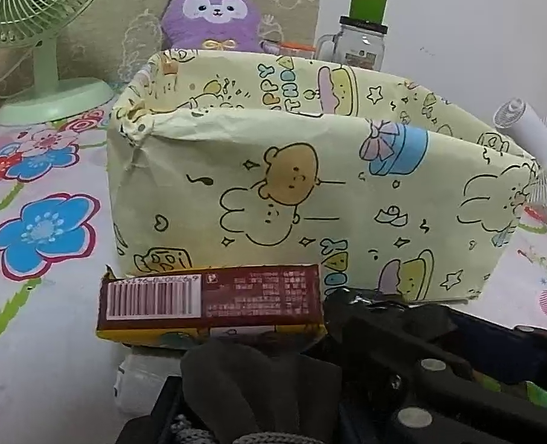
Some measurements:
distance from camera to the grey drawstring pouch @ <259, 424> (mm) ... 84
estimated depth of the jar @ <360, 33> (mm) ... 484
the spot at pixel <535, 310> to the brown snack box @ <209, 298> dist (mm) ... 231
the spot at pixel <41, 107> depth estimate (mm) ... 388
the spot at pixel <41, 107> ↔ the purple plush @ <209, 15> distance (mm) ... 251
